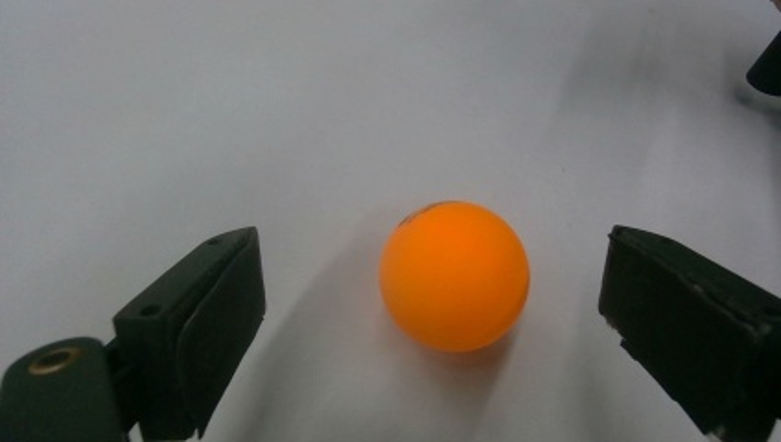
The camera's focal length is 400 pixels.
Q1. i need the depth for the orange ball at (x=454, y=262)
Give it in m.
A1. 0.095

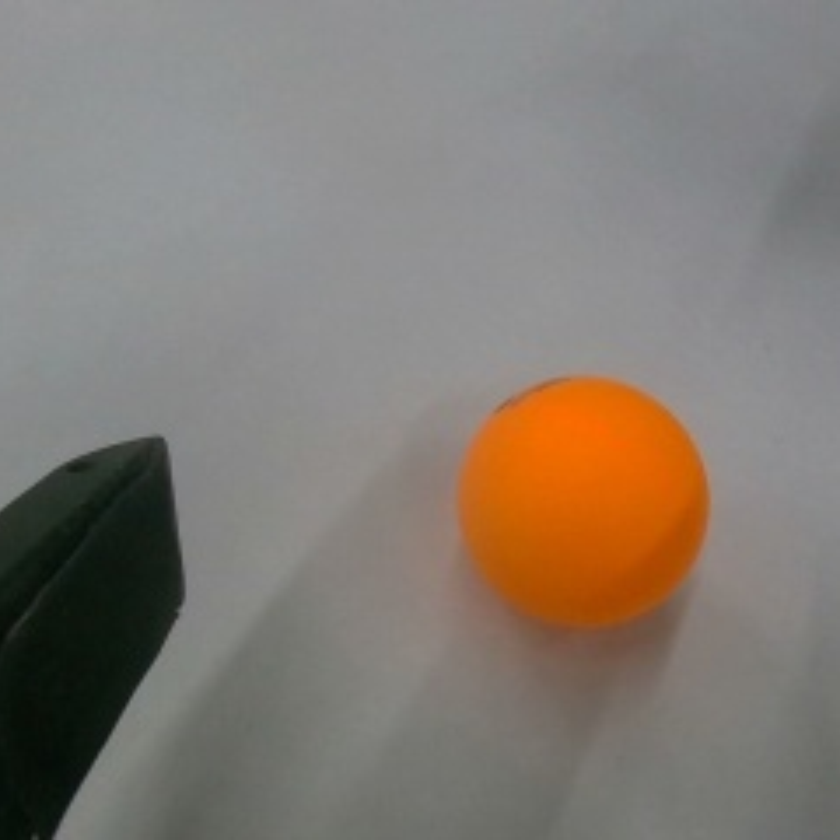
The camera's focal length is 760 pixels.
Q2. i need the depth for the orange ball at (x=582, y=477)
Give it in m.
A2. 0.110

